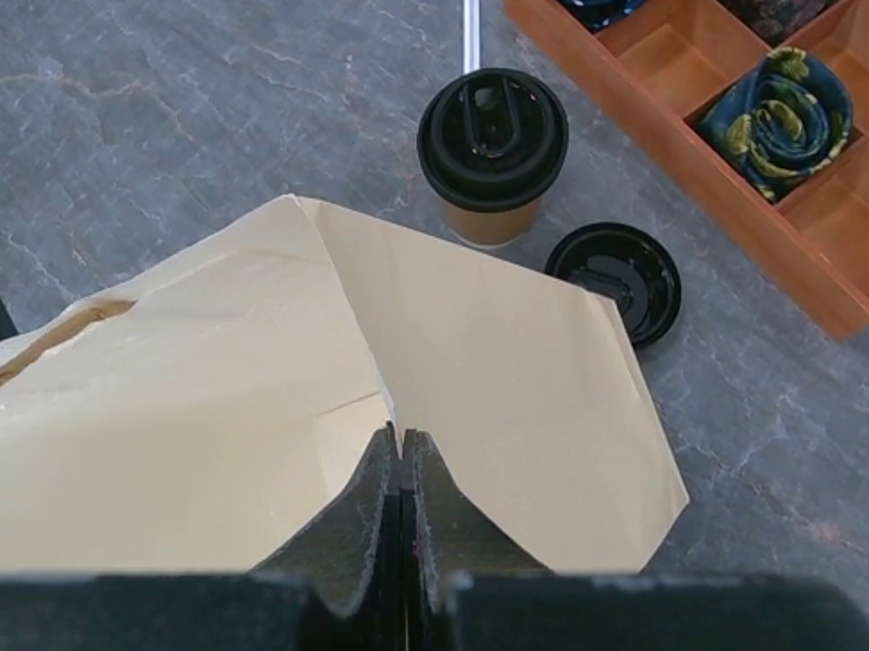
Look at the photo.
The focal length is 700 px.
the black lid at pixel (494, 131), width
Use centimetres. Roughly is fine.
Roughly 9 cm.
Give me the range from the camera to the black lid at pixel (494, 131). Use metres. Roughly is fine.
Roughly 0.40 m.
